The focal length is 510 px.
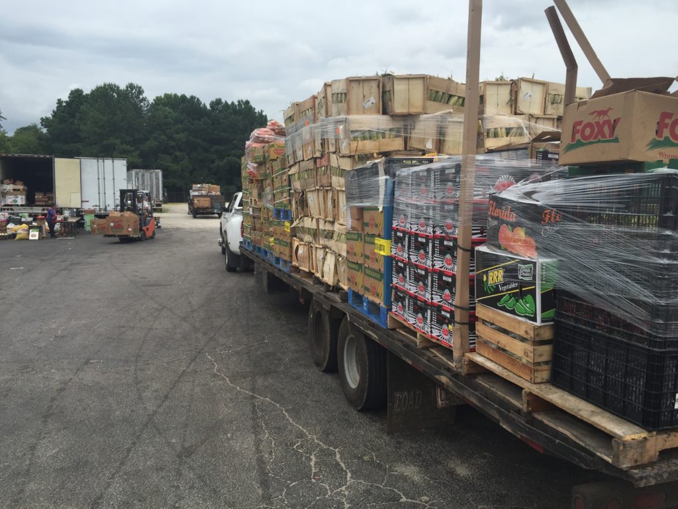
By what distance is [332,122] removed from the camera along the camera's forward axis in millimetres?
5281

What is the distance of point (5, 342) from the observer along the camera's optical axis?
7.38 meters

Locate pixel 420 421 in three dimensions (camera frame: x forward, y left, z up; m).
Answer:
(4.31, -0.69, -1.41)

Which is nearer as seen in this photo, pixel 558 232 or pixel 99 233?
pixel 558 232

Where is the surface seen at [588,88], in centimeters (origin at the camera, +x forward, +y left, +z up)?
(606, -297, 197)

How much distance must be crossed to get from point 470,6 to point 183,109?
245ft

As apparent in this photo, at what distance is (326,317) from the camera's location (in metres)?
5.76

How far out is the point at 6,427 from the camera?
184 inches

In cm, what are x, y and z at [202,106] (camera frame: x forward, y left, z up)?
(7188, 1917, 2085)

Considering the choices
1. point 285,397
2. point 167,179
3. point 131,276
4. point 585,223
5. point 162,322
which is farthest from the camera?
point 167,179

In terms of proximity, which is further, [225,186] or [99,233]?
[225,186]

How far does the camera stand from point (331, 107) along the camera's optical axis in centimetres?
541

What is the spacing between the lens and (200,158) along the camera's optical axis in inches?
2680

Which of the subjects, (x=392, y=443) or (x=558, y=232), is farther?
(x=392, y=443)

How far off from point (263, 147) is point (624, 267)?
7.14 m

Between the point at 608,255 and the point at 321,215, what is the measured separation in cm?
392

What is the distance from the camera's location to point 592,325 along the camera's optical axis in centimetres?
235

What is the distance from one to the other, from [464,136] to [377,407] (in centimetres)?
284

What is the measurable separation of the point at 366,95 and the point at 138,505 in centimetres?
403

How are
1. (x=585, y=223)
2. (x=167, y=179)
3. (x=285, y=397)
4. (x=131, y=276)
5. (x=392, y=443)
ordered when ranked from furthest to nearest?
(x=167, y=179) → (x=131, y=276) → (x=285, y=397) → (x=392, y=443) → (x=585, y=223)

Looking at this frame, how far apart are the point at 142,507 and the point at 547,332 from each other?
2846mm

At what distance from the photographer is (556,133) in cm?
357

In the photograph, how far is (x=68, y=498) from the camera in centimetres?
354
